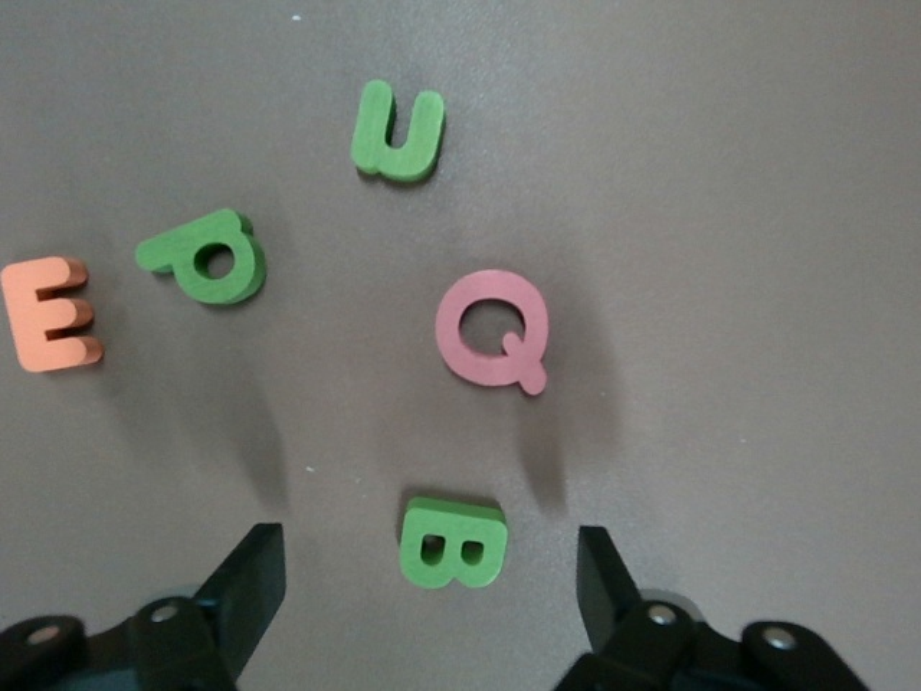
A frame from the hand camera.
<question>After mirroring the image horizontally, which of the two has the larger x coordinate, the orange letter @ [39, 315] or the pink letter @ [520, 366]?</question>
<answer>The orange letter.</answer>
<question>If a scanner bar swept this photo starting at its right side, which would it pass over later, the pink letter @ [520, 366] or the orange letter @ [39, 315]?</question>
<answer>The orange letter.</answer>
